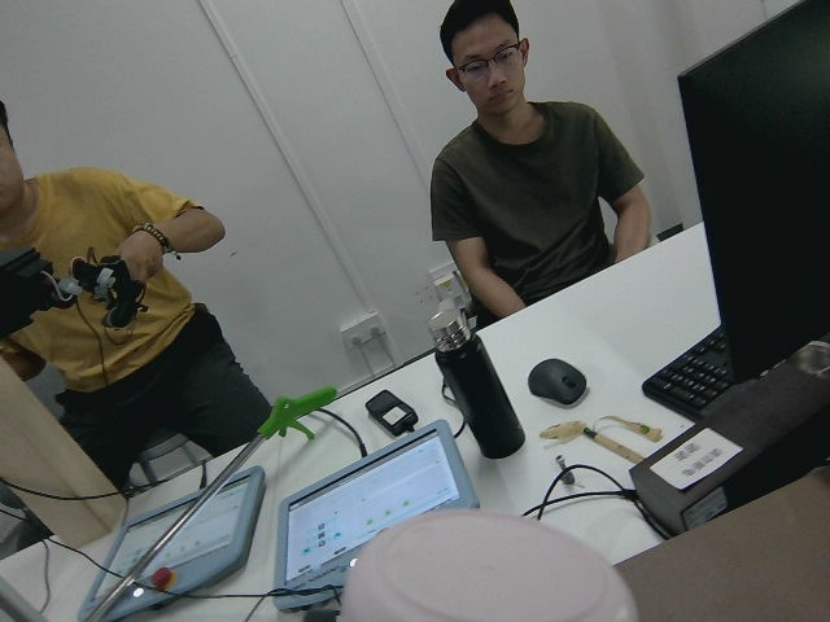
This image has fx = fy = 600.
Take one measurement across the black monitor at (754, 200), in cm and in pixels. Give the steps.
Physical size: about 32.3 cm
Edge pixels: (754, 31), (754, 376)
Size in pixels = 376 - 31 = 345 px
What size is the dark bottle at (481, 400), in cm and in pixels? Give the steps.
Physical size: about 23.5 cm
Edge pixels: (440, 311), (507, 456)
Size in pixels = sqrt((507 - 440)^2 + (456 - 311)^2) = 160 px
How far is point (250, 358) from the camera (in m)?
2.475
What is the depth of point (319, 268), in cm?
237.6
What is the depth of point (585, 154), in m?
1.459
